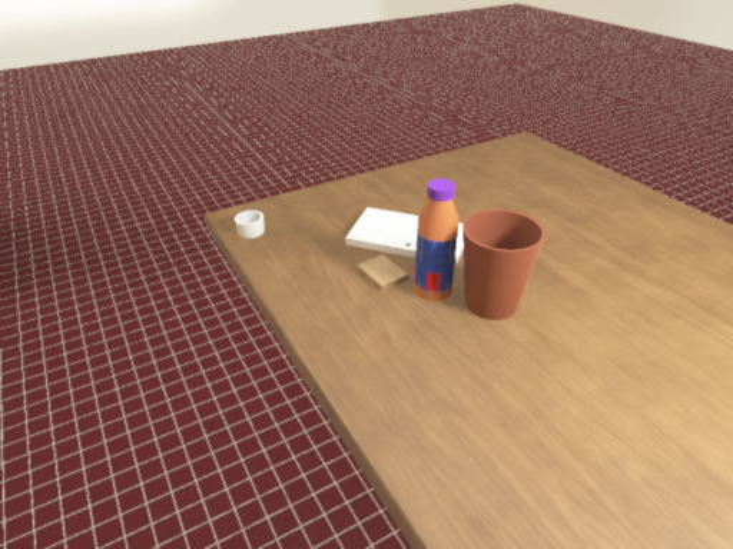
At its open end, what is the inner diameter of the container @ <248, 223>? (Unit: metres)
0.035 m
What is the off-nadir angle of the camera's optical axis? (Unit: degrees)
54 deg
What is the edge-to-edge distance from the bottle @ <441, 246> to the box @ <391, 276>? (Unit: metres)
0.011 m
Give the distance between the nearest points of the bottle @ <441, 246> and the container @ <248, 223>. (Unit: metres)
0.250 m
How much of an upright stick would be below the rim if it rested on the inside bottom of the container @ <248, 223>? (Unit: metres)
0.019 m
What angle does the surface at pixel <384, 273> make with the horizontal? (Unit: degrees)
0 deg
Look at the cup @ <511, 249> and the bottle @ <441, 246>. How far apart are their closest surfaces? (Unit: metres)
0.006 m
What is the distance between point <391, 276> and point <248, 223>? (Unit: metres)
0.232 m
